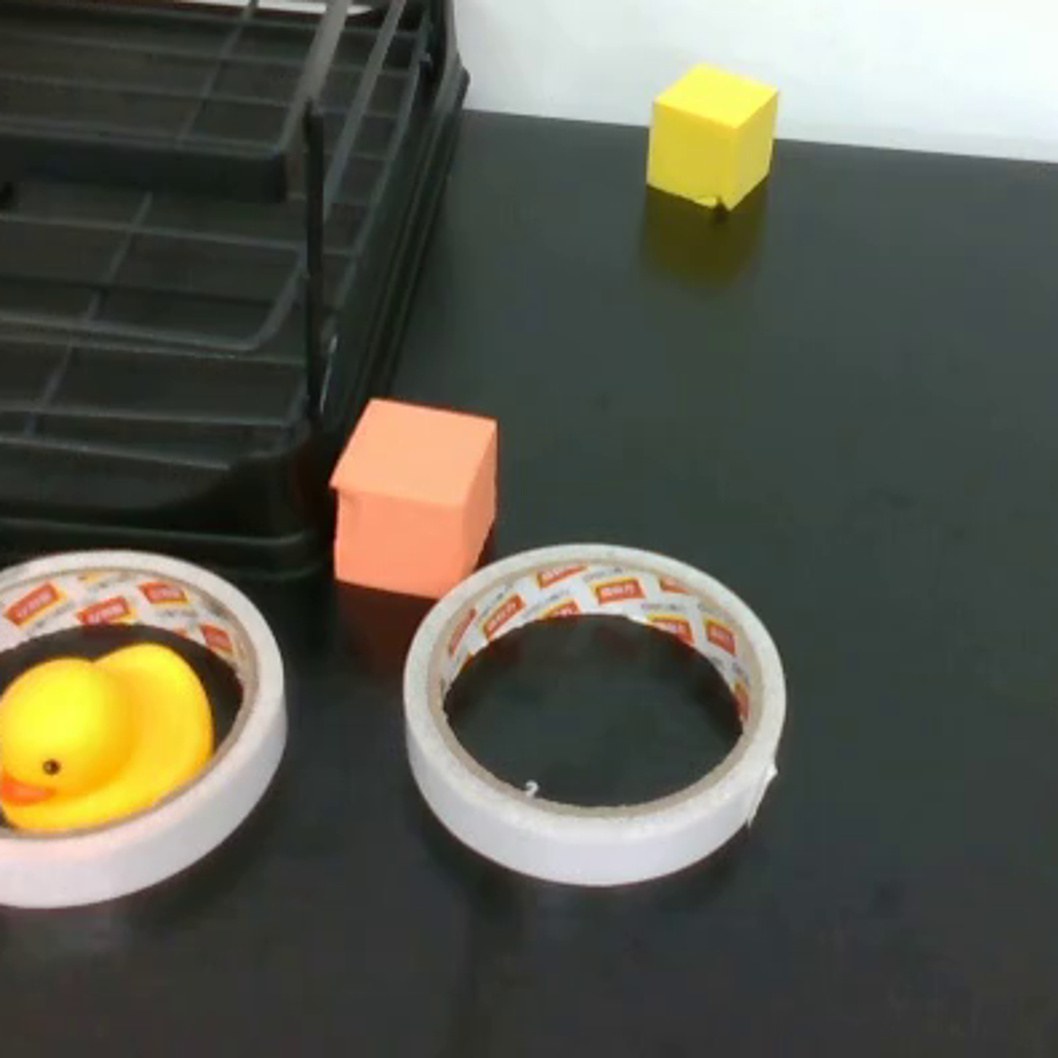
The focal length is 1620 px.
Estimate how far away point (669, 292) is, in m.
0.56
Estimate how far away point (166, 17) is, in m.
0.64
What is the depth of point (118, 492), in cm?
43.1
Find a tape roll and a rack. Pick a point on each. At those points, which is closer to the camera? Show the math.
Tape roll: at (538, 837), depth: about 37.0 cm
Rack: at (57, 241), depth: about 52.8 cm
Compare the depths: 37.0 < 52.8
Closer: tape roll
